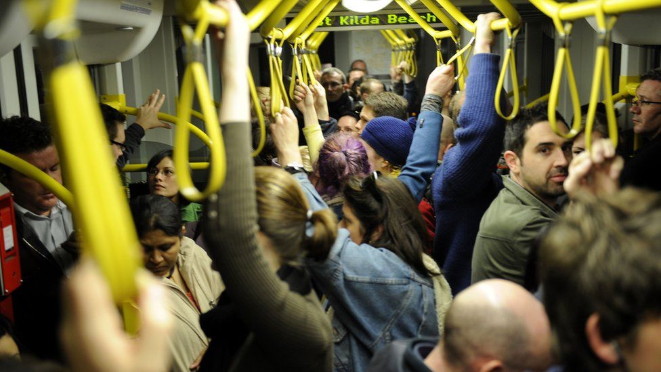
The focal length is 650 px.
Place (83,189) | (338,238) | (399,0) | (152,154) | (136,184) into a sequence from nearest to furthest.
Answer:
1. (83,189)
2. (338,238)
3. (399,0)
4. (136,184)
5. (152,154)

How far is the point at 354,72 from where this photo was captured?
8602 millimetres

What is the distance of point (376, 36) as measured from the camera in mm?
11742

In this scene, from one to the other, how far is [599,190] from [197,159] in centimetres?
395

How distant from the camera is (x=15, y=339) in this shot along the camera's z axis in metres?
1.61

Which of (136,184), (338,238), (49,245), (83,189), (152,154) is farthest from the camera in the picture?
(152,154)

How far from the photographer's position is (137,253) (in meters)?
0.76

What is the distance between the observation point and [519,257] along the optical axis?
1.88 meters

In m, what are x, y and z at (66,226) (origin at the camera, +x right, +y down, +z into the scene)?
(-0.97, 0.15, 2.39)

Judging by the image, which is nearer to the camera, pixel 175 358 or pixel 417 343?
pixel 417 343

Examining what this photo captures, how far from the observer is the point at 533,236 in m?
1.86

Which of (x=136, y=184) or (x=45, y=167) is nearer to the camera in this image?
(x=45, y=167)

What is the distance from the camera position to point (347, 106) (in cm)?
585

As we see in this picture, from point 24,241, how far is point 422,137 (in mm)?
1377

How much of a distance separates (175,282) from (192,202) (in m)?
1.00

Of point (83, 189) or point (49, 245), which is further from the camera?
point (49, 245)

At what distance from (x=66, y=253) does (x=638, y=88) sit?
2.60m

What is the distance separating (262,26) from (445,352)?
38.2 inches

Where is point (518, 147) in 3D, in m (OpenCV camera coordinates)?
(0.60, -0.12, 2.07)

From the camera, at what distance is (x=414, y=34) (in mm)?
6949

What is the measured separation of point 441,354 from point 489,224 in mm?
689

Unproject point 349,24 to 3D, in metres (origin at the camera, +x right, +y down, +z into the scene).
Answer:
(0.13, -1.06, 4.29)

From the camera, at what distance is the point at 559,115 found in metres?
2.18
